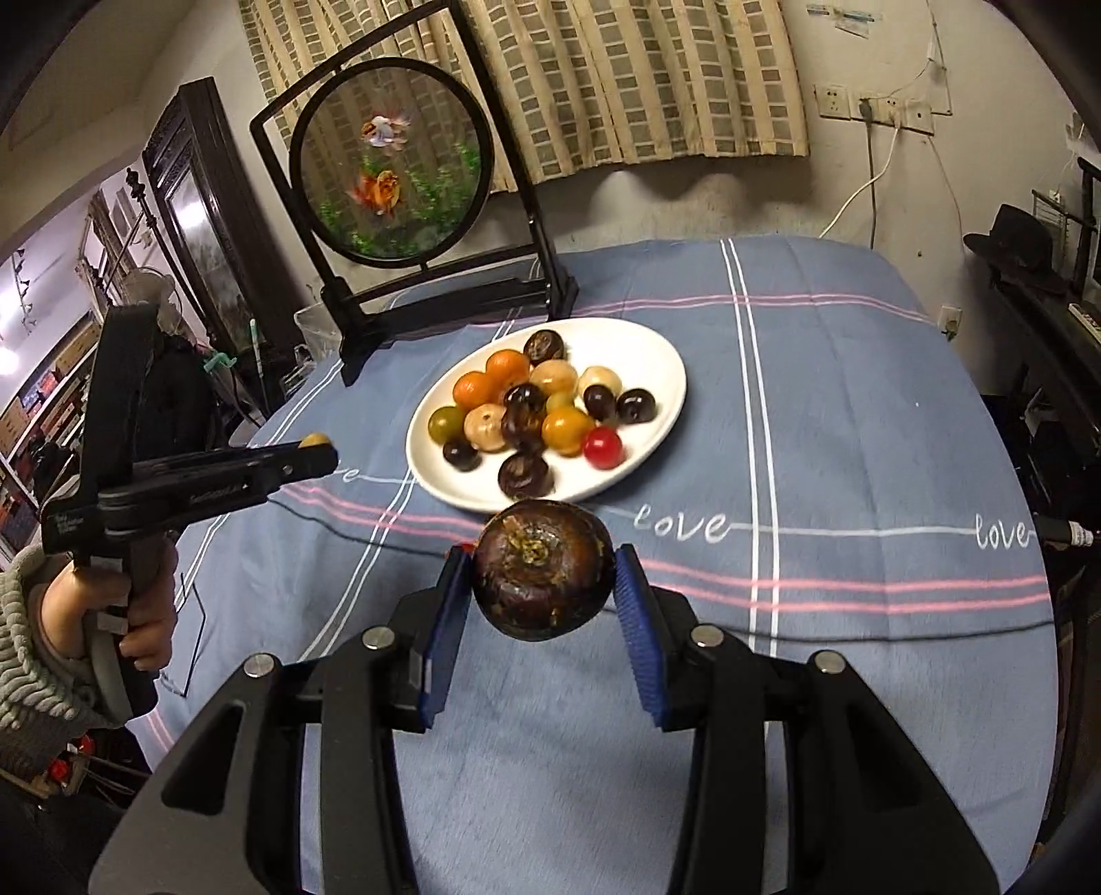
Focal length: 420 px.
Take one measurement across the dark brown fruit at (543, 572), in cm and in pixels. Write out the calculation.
Physical size: about 4.1 cm
Endpoints: (543, 500), (543, 641)
Apparent size = 641 - 500 = 141 px
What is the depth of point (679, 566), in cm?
24.7
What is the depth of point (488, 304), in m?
0.55
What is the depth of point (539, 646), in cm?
24.2
